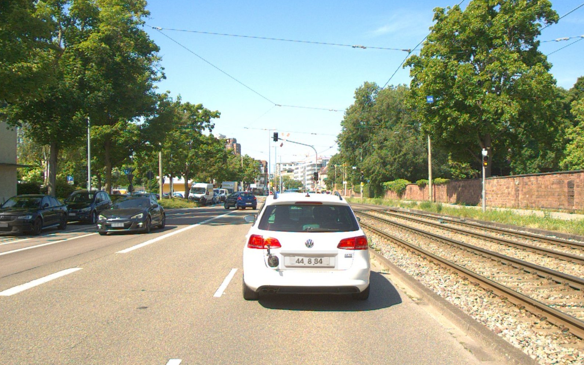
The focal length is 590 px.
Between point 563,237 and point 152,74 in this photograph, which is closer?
point 563,237

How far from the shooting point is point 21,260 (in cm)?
1330

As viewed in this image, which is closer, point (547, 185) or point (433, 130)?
point (547, 185)

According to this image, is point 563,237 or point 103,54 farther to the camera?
point 103,54

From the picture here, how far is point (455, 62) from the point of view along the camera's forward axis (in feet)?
167

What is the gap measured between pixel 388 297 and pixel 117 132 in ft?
123

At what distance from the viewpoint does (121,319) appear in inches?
272

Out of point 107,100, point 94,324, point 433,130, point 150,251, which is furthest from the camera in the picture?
point 433,130

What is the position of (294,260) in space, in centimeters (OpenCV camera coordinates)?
(3, 90, 717)

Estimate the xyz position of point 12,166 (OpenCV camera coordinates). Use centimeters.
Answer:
(-1848, -101, 3958)

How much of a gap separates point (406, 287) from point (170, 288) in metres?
3.65

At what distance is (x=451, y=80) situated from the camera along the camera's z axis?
4303cm

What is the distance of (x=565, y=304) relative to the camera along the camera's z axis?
8.07 meters

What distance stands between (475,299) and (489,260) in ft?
16.5

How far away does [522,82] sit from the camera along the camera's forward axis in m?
39.5

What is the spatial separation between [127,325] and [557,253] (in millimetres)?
10875

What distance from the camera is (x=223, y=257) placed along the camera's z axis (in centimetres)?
1321

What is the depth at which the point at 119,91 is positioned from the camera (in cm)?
3494

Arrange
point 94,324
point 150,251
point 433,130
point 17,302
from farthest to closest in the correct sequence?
point 433,130 → point 150,251 → point 17,302 → point 94,324

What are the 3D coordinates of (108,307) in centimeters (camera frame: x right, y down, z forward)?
(-232, 151, 754)

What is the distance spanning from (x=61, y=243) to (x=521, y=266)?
1321 centimetres

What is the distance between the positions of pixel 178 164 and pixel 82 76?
28.9 meters

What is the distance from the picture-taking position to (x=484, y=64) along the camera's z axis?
44.4m
